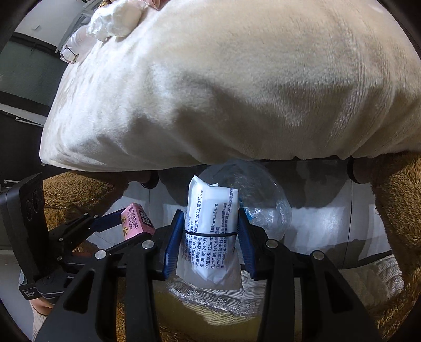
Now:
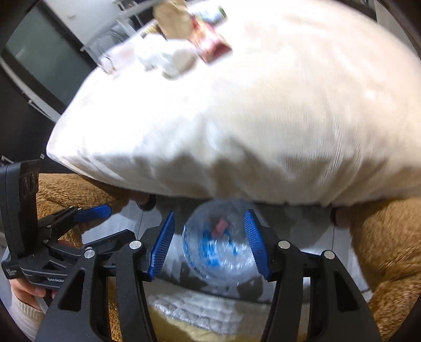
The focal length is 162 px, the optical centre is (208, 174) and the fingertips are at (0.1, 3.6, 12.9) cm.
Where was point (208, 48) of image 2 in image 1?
out of view
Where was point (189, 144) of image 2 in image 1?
[138, 102]
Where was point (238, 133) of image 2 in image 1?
[193, 65]
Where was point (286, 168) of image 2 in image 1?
[284, 105]
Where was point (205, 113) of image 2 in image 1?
[147, 55]
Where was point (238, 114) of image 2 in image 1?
[190, 41]
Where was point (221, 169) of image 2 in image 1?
[189, 123]
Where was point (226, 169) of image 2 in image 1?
[196, 122]
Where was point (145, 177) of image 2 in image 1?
[121, 155]
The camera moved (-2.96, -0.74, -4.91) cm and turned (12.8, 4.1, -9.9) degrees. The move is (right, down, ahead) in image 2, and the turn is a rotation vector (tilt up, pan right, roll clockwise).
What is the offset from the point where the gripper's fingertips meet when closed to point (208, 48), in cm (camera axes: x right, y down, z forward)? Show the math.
In image 1: out of view, so can't triangulate
Depth ≈ 14.9 cm
Right of the camera ≈ 0.0 cm
Down from the camera ≈ -15.0 cm
From the fingertips = (right, down, depth) − fingertips = (0.0, -15.0, 14.9) − (0.1, 3.6, 12.9) = (-0.1, -18.6, 2.0) cm
Would the fingertips close on that exact spot? no
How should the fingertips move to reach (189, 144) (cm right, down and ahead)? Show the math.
In image 1: (138, 102)
Lens distortion: too large to triangulate
Depth ≈ 15.1 cm
Right of the camera = (x − centre x) × depth ÷ focal length = (189 − 208) × 15.1 ÷ 162 = -1.8 cm
Down from the camera = (y − centre y) × depth ÷ focal length = (144 − 174) × 15.1 ÷ 162 = -2.8 cm
From the fingertips = (right, down, depth) − fingertips = (-1.8, -2.8, 15.1) − (0.1, 3.6, 12.9) = (-1.9, -6.4, 2.2) cm
Would the fingertips close on that exact spot? no
